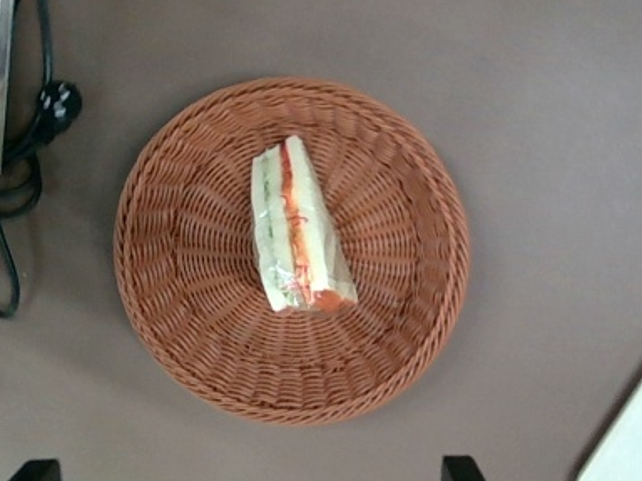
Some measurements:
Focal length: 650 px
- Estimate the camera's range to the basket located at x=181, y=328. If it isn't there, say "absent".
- Approx. 0.583 m
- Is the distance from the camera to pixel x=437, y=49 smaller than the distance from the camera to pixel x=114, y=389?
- Yes
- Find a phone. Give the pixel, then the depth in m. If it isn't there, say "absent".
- absent
